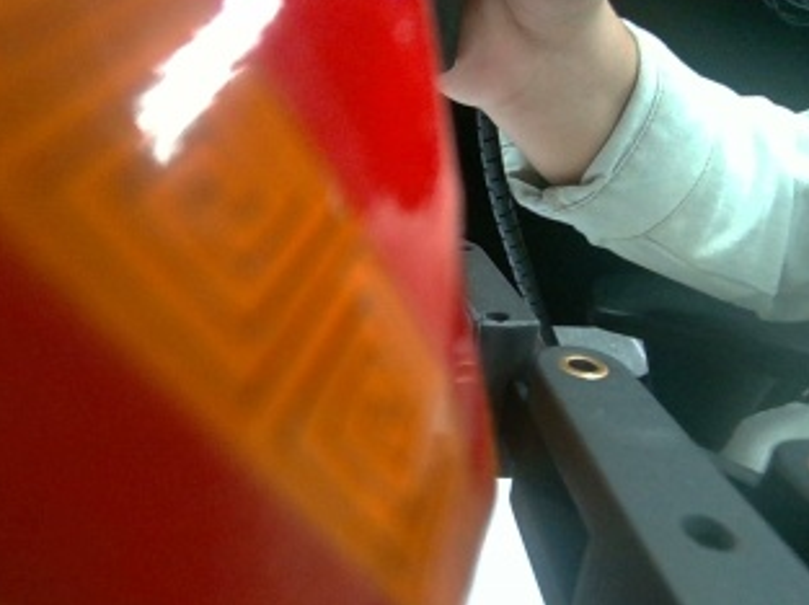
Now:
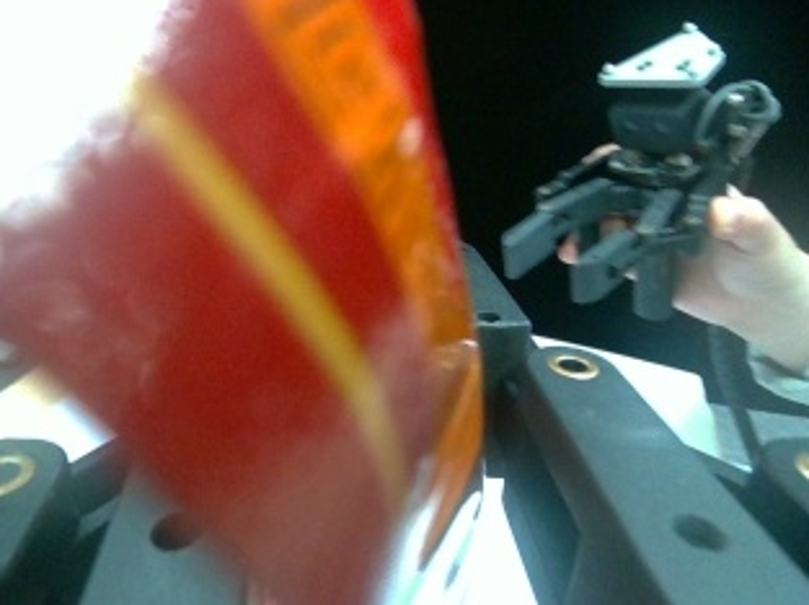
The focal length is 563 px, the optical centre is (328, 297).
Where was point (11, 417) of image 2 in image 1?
out of view
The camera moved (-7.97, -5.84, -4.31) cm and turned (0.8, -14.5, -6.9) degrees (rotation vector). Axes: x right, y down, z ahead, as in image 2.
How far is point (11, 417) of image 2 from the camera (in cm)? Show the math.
Match in image 1: out of view, so can't triangulate
Depth by eye ≈ 46.6 cm
